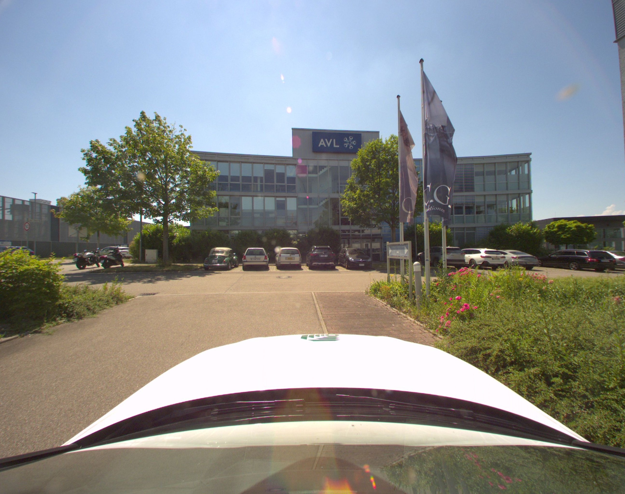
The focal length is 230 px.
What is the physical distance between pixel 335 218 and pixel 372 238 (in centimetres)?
547

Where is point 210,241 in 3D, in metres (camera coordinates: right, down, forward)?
(-9.20, -0.38, 20.29)

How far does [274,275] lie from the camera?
1283 centimetres

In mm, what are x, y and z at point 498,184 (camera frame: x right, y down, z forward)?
(20514, -6799, 26412)

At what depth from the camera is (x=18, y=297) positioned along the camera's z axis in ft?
15.2

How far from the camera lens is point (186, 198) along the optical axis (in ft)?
55.6

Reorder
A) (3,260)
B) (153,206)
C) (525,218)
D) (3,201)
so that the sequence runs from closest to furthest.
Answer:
(3,260) → (153,206) → (525,218) → (3,201)

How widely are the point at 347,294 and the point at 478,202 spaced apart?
96.5 ft

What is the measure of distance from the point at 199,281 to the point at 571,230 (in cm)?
3615

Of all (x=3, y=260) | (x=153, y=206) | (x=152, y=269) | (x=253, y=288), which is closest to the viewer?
(x=3, y=260)

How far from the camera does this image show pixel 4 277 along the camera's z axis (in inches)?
181

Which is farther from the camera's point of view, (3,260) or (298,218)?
(298,218)

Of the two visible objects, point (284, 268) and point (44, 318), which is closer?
point (44, 318)

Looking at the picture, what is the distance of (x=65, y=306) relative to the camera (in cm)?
513

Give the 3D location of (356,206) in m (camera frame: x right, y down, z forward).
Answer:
(3.55, -3.43, 20.70)

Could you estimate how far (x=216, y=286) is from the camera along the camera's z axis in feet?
30.5

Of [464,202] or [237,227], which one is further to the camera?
[464,202]

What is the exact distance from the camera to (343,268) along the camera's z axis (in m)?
17.3

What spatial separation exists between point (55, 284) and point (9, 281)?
100cm

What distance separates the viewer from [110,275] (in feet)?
39.9

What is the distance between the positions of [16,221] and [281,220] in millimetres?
19059

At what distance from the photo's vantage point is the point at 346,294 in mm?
7794

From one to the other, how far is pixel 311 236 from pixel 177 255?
11.7 metres
